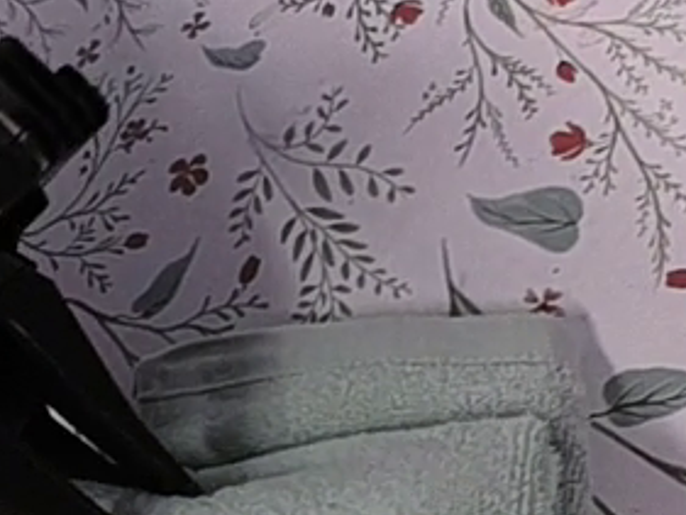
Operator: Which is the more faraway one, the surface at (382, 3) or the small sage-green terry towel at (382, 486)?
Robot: The surface at (382, 3) is deeper.
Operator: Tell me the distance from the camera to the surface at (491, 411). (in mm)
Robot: About 194 mm from the camera.
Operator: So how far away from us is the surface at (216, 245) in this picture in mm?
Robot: Looks like 269 mm.
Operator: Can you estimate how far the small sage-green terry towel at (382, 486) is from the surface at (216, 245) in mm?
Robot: ~122 mm
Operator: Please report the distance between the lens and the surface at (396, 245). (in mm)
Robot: 243 mm or so.
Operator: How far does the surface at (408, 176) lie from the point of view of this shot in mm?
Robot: It's about 250 mm away.
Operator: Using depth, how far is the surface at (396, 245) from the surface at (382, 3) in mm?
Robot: 93 mm
